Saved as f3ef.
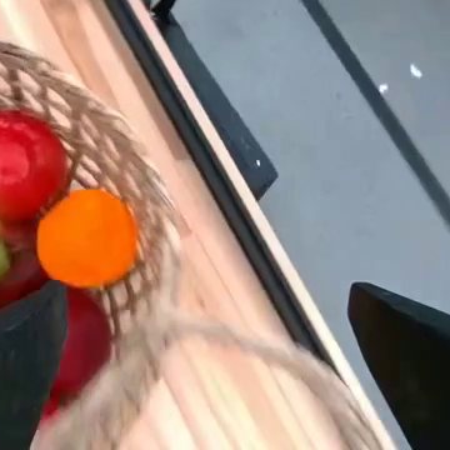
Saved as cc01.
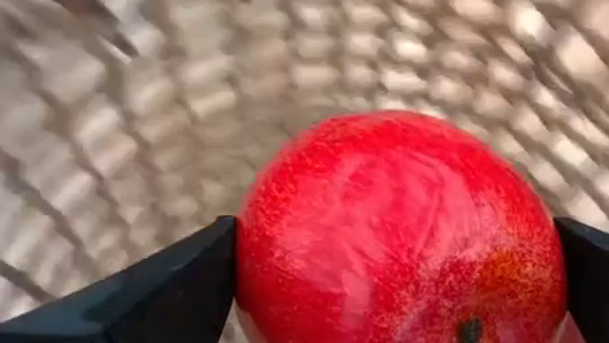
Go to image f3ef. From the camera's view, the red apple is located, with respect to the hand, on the left.
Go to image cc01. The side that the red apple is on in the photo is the right.
